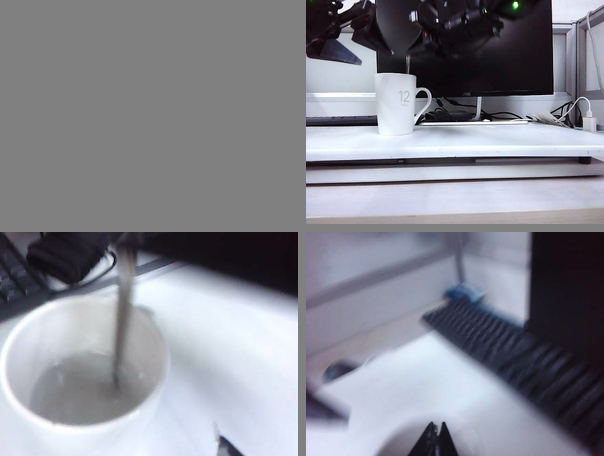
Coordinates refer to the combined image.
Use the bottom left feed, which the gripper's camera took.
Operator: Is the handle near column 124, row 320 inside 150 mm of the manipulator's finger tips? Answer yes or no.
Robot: Yes
